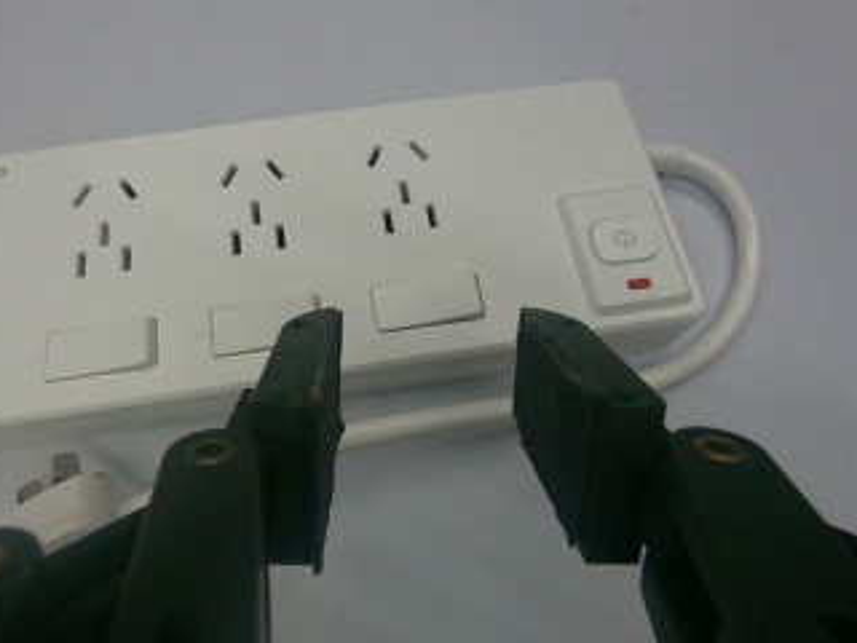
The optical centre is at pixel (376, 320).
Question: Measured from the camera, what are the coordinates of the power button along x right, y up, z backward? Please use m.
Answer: (0.070, 0.023, -0.163)

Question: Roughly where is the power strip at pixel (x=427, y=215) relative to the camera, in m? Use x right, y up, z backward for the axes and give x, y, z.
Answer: (0.015, 0.030, -0.169)

